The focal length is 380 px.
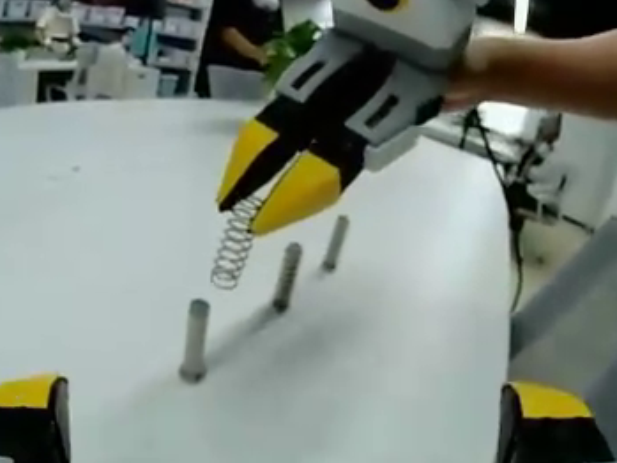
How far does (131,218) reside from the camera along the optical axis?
0.386 metres

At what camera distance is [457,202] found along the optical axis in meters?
0.785

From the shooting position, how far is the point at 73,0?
3351 millimetres

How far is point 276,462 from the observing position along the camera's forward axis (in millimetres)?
175

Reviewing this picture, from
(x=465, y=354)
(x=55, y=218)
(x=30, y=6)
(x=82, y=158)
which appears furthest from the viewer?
(x=30, y=6)

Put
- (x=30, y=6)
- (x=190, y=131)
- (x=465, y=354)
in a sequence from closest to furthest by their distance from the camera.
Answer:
(x=465, y=354)
(x=190, y=131)
(x=30, y=6)

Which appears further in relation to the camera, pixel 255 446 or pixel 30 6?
pixel 30 6

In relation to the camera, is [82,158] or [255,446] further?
[82,158]

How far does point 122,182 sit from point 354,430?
1.404 feet

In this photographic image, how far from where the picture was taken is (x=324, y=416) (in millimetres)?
213

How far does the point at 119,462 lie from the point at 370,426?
14.9 centimetres

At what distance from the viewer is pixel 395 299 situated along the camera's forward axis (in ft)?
1.182

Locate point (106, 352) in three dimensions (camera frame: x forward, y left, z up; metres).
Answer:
(0.211, 0.131, -0.081)

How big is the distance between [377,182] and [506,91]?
0.540m

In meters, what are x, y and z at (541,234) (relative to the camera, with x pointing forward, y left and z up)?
(3.537, -2.559, -0.060)

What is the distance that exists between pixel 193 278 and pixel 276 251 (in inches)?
4.23

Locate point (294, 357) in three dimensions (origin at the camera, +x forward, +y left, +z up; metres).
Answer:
(0.257, 0.010, -0.090)

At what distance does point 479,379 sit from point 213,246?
0.283m

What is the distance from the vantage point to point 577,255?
331 millimetres

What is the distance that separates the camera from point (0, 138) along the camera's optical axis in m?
0.521

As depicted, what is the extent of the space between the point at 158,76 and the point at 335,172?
3483 millimetres

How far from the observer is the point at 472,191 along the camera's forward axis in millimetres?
953

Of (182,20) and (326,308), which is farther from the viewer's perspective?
(182,20)
